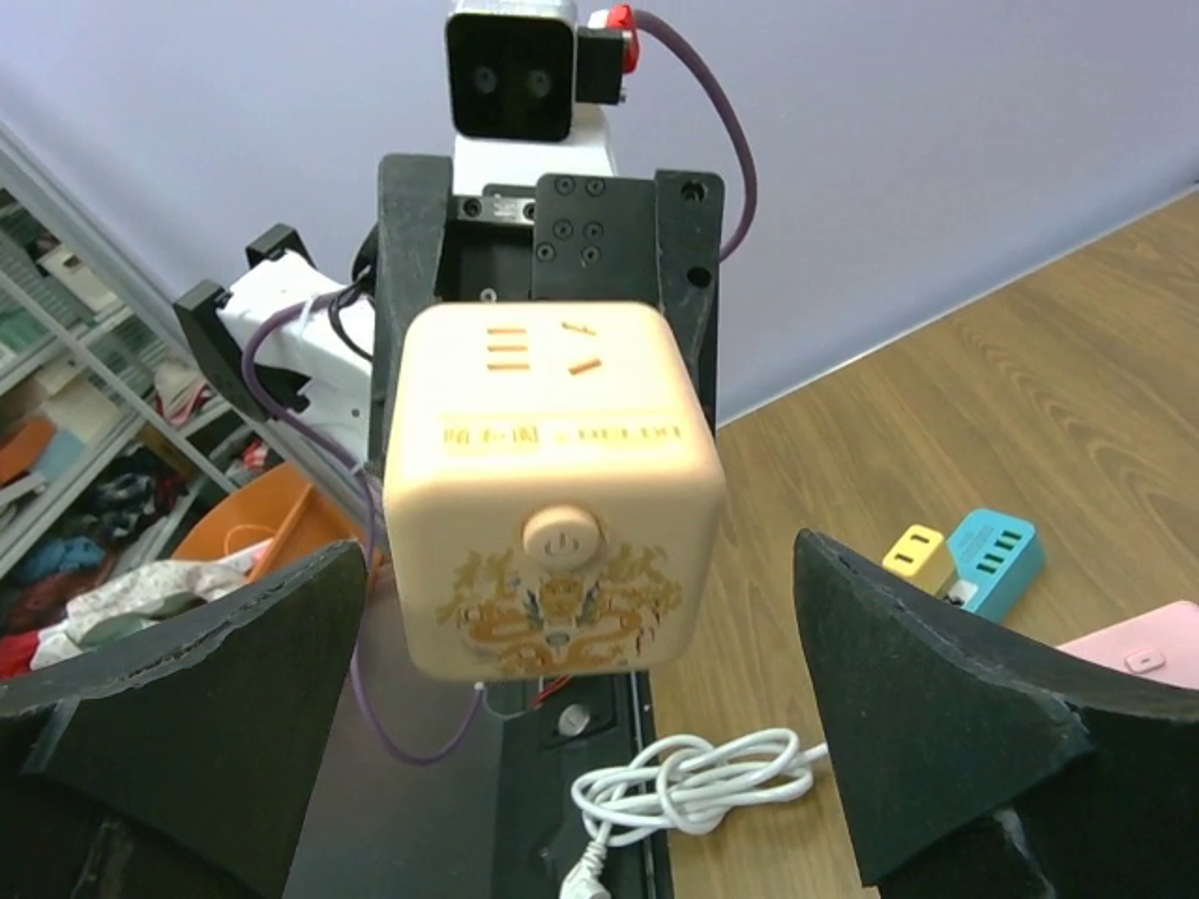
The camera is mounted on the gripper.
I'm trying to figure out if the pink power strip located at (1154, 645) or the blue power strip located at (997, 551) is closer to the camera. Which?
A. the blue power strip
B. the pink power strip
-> B. the pink power strip
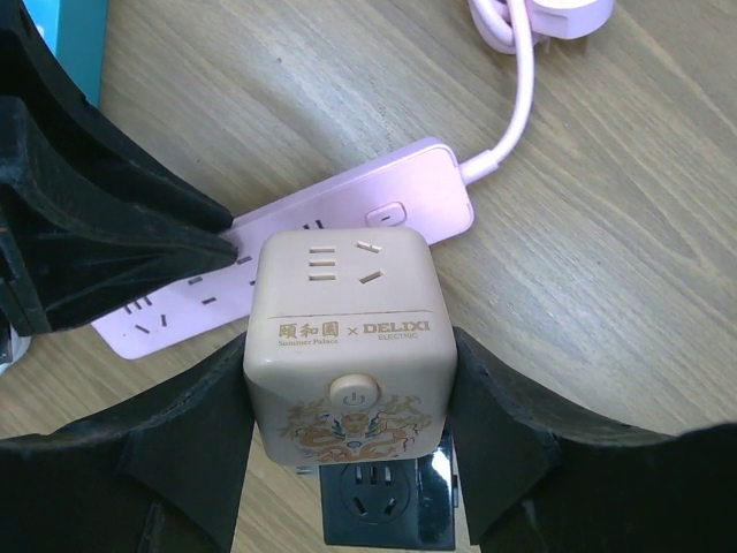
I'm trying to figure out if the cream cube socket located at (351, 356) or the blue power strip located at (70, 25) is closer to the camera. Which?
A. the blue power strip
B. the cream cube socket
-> B. the cream cube socket
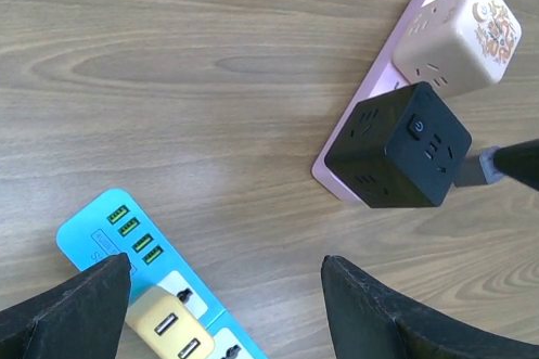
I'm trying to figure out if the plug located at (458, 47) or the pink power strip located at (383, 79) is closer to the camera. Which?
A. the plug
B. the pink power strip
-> A. the plug
